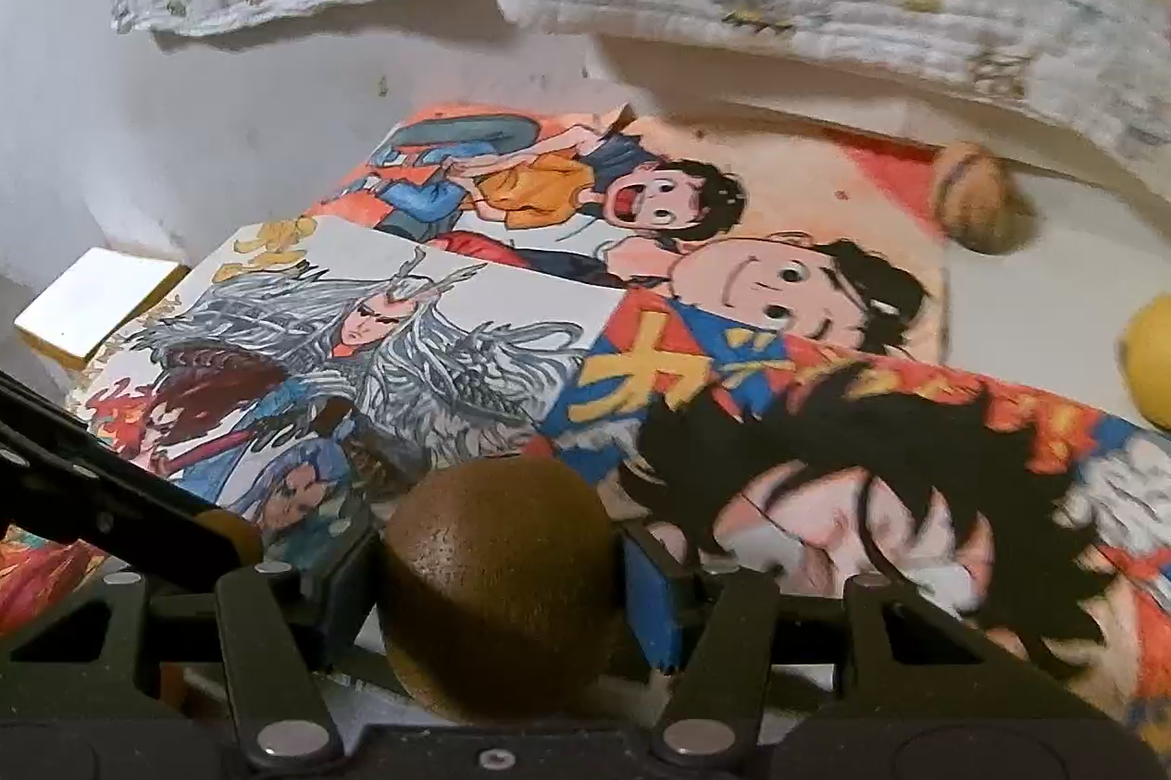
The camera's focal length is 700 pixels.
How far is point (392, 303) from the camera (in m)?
0.34
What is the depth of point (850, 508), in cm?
20.5
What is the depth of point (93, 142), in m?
0.91
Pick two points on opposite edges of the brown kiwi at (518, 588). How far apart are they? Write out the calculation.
True size ≈ 4.9 cm
Endpoints: (380, 591), (616, 587)
Size in pixels = √((616 − 380)² + (591 − 587)²) = 236 px
